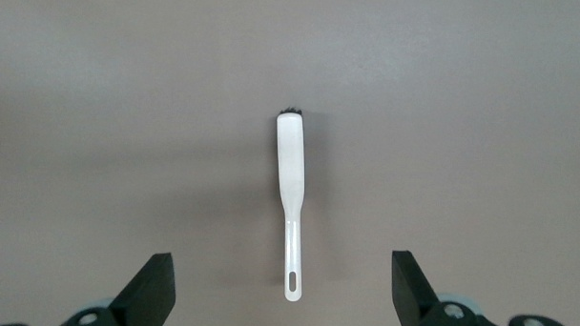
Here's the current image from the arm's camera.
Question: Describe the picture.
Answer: A white brush-like tool with a dark tip lies upright in the frame on a plain greyish surface, with two black gripper fingers at the bottom corners.

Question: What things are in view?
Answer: A white brush-like tool with dark bristles, two black gripper fingers and a plain grey surface.

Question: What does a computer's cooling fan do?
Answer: Moves heat away from components

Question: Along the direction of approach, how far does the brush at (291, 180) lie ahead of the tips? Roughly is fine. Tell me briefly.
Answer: 388 millimetres more.

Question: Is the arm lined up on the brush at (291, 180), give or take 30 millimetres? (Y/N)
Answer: N

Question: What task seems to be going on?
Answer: Reaching for a white-handled brush

